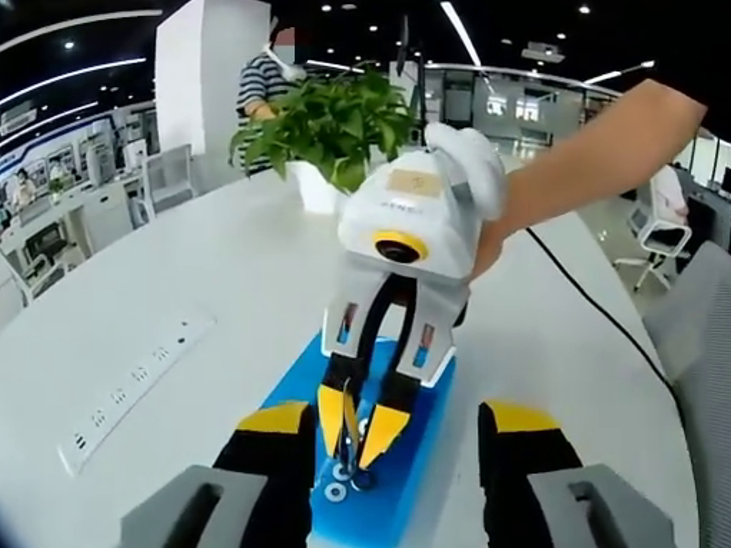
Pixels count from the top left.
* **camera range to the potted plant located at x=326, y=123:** 21 in
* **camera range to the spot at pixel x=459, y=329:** 13 in
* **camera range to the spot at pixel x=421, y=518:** 6 in
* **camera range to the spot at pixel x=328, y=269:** 18 in
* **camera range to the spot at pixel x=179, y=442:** 8 in
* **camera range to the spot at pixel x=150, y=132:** 146 in
